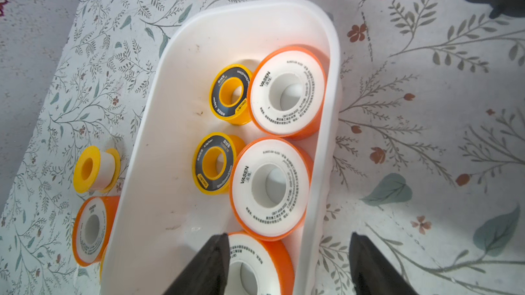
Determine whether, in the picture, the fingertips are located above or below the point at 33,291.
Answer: Above.
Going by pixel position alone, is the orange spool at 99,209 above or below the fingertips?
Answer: Above.
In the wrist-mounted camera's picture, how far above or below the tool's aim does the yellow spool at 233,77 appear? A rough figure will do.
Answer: 3 cm up.
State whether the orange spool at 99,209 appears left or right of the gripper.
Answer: Left.
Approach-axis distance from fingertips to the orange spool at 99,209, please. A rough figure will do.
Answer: 13 cm.
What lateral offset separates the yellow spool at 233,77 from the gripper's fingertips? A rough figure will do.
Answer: 6 cm to the left.
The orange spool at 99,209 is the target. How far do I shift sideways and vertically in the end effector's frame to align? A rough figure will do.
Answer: 23 cm to the left, 12 cm down.
